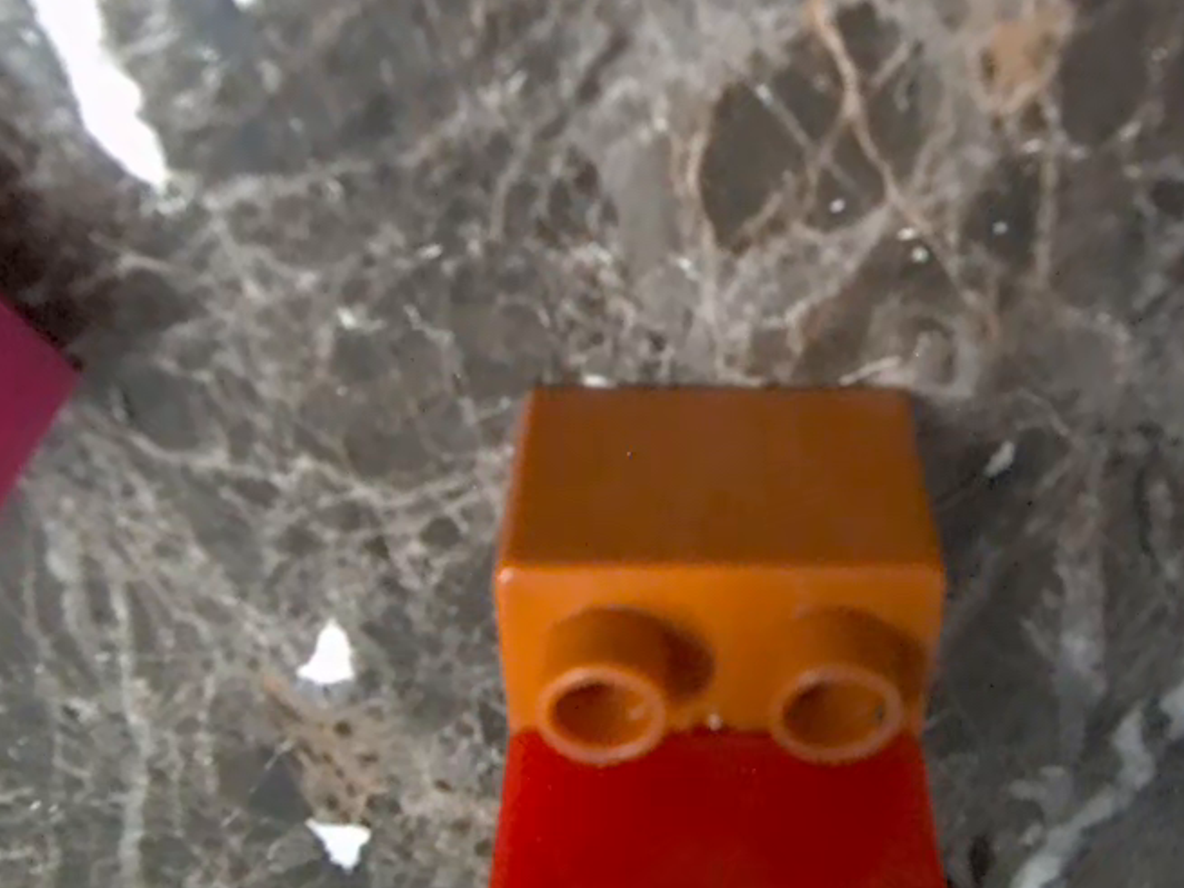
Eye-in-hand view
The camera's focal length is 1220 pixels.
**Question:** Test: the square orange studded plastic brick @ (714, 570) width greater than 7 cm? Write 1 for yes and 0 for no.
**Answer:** 0

